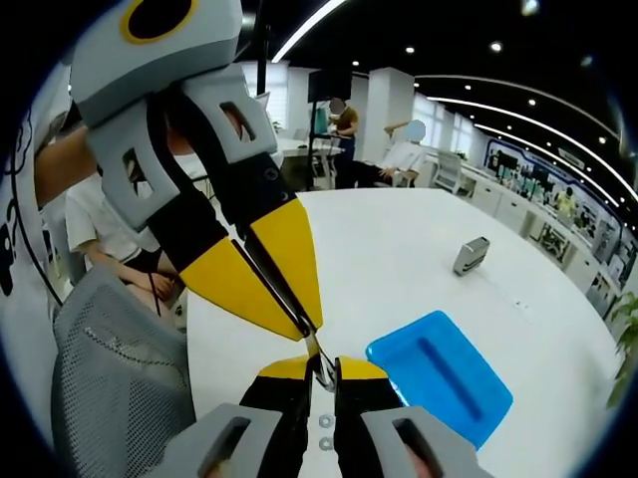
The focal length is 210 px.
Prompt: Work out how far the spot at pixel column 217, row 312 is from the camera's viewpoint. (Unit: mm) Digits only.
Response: 275

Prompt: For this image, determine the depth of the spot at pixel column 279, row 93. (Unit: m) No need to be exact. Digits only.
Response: 3.18

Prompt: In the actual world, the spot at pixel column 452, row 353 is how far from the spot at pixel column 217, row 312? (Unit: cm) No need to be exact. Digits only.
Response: 32

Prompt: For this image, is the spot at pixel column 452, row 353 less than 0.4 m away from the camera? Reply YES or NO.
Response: YES

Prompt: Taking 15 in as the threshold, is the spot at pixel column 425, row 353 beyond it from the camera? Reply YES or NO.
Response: NO

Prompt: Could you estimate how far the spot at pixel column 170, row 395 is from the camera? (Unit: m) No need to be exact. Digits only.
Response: 0.15

